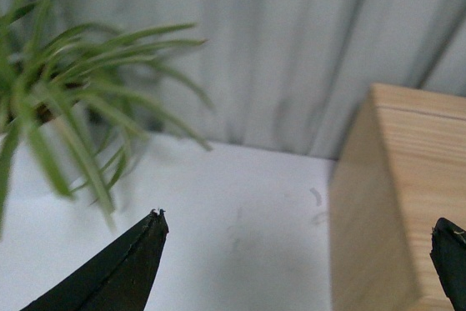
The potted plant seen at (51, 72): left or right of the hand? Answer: left
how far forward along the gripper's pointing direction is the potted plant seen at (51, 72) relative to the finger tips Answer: 32.0 cm
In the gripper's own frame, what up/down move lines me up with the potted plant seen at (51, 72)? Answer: down: 5.7 cm
